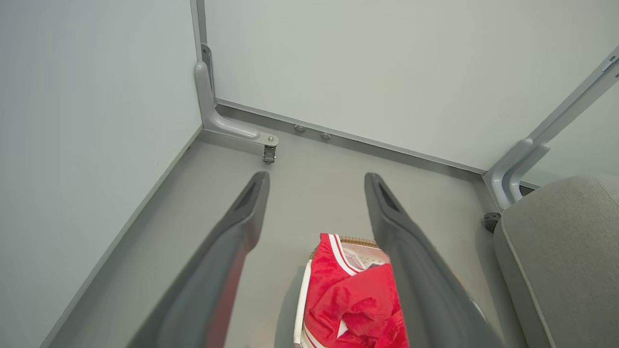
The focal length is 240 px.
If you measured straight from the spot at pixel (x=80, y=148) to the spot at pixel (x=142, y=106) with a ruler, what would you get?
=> 0.126 metres.
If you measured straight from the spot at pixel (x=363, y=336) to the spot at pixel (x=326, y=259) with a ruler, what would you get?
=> 0.130 metres.
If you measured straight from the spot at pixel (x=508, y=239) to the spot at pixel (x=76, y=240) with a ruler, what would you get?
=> 0.857 metres.
